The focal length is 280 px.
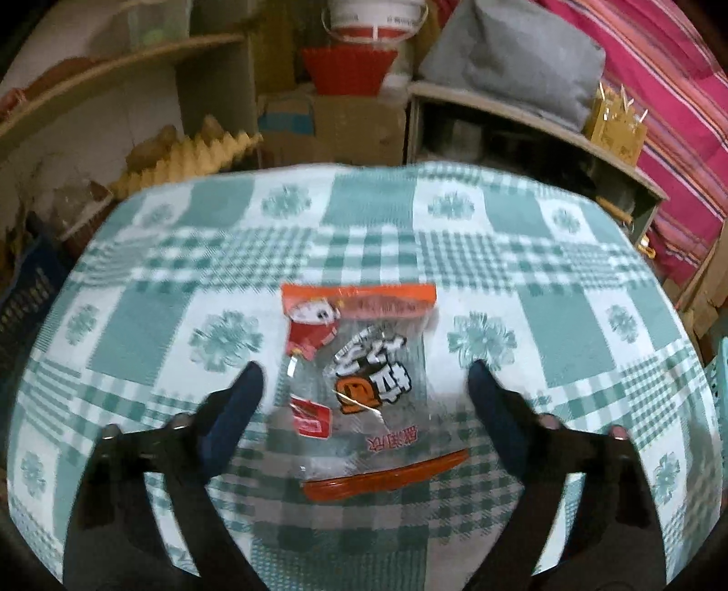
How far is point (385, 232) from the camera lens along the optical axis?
8.92 inches

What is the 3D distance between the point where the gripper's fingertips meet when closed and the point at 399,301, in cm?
3.5

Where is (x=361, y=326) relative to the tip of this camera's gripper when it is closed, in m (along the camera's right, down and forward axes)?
(-0.001, -0.018, -0.008)

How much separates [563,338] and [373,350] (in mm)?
146

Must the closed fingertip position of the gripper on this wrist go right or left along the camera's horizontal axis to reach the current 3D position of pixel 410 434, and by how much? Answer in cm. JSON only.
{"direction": "right", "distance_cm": 2.0}

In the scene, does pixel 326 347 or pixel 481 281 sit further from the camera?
pixel 481 281

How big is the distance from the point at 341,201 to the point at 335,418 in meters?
0.199

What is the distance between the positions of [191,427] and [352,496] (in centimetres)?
8.0

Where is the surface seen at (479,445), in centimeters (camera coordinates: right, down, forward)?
(5.9, 7.9, 11.8)

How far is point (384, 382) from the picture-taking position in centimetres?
10.9

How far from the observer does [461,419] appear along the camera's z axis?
0.128 meters

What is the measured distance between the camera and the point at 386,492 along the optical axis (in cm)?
10.4

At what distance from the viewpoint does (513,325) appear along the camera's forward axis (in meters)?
0.169

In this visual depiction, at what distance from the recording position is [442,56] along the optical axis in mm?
569

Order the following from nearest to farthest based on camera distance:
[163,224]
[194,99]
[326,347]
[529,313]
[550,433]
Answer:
[550,433] → [326,347] → [529,313] → [163,224] → [194,99]

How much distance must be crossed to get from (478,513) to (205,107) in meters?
0.838

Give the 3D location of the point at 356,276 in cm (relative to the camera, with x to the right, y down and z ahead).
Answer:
(-0.5, -0.9, 19.3)

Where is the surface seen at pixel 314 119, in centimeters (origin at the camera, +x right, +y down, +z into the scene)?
(-10.7, -36.6, 51.9)

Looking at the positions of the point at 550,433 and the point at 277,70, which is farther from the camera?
the point at 277,70

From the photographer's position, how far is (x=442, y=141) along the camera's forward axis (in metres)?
0.667

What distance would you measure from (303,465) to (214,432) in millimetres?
64

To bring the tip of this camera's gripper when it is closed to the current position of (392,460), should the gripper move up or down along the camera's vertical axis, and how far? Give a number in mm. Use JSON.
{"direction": "down", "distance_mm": 46}

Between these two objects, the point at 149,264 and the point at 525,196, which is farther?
the point at 525,196

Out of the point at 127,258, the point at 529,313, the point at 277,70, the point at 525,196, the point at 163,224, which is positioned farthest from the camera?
the point at 277,70

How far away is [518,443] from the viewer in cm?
6.4

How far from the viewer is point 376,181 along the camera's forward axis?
0.878 feet

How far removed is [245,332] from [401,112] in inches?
19.58
